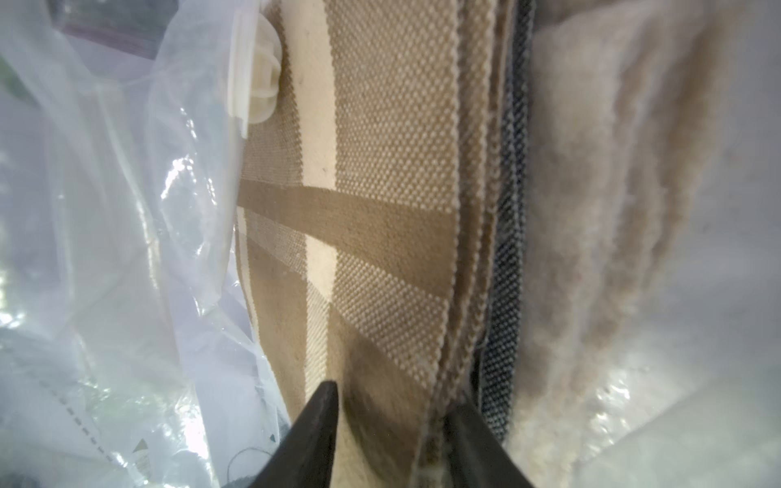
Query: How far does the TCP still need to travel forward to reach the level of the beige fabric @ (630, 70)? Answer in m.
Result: 0.006 metres
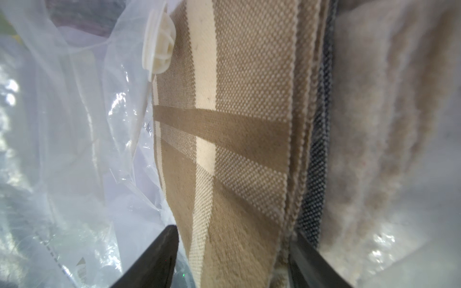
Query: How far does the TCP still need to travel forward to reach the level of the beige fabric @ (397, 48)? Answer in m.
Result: 0.008 metres
